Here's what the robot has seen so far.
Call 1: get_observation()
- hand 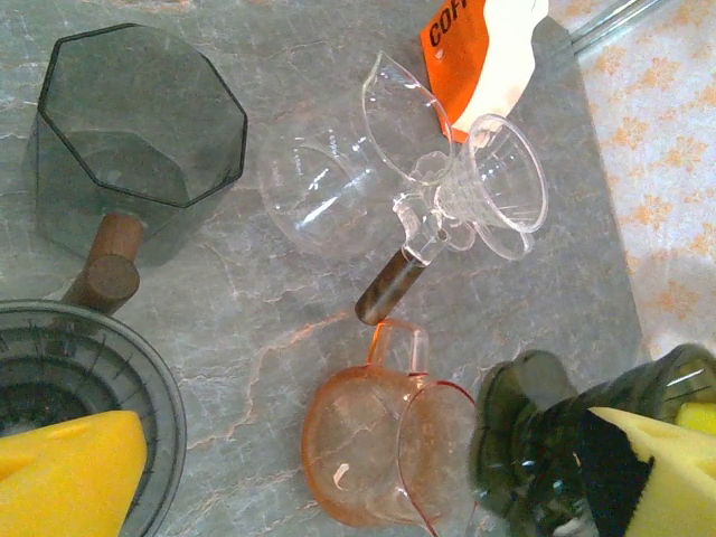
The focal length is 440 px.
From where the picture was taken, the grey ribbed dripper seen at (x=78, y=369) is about 182 mm away.
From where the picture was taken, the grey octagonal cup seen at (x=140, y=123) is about 180 mm away.
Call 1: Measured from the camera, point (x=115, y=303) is 165 mm away.
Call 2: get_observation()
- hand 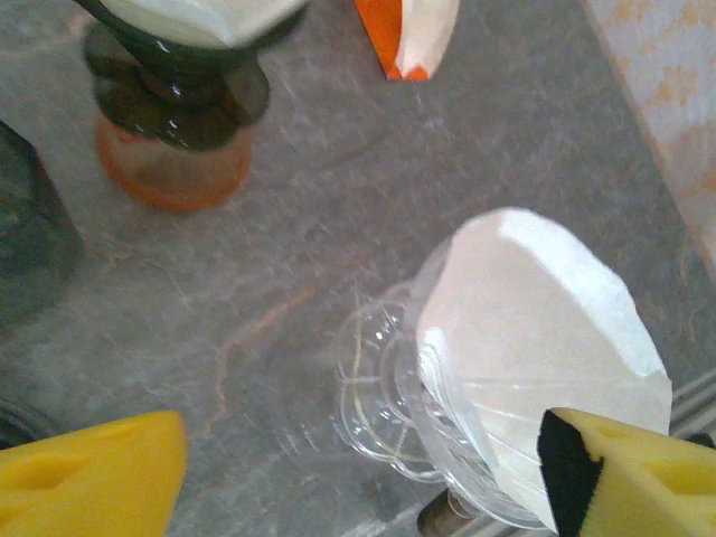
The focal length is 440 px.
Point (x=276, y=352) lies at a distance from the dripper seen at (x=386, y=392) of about 89 mm.
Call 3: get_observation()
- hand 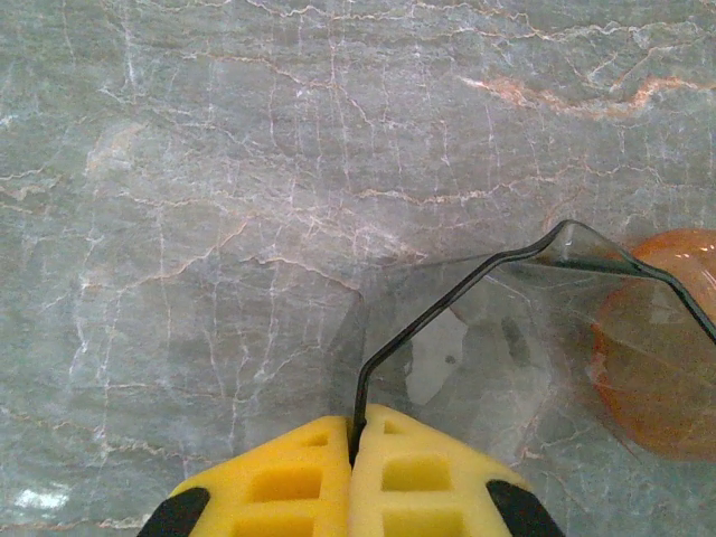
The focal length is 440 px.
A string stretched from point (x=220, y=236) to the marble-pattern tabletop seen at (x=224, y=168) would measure 26 mm.
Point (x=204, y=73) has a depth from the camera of 162 mm.
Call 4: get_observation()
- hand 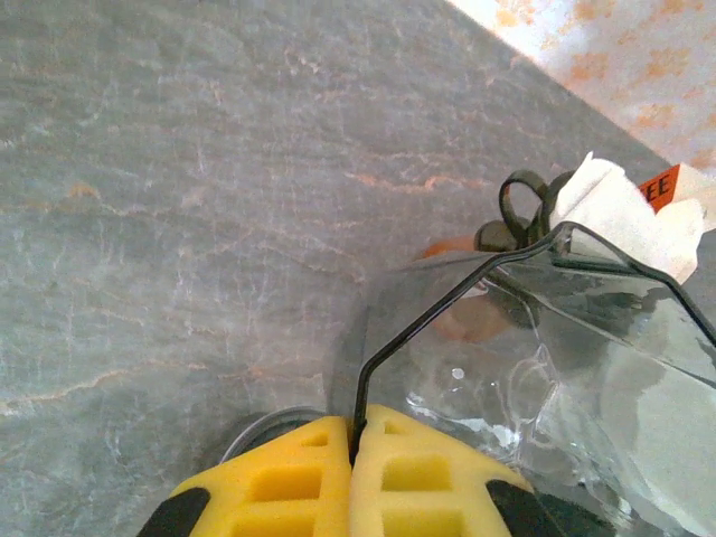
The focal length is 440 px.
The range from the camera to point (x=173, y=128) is 355 mm.
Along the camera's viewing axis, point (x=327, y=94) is 436 mm out.
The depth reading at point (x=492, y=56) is 579 mm.
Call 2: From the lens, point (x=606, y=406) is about 168 mm away.
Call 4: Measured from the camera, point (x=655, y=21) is 542 mm away.
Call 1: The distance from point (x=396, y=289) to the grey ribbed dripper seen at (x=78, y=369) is 176 mm.
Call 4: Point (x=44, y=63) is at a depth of 324 mm.
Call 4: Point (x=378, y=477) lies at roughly 65 mm from the camera.
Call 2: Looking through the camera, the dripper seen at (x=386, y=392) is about 334 mm away.
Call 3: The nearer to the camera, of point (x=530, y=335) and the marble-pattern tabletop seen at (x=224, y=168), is the marble-pattern tabletop seen at (x=224, y=168).
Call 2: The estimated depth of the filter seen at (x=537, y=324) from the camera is 170 mm.
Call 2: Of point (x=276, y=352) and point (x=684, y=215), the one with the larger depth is point (x=684, y=215).
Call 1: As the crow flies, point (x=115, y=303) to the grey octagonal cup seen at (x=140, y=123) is 75 mm.
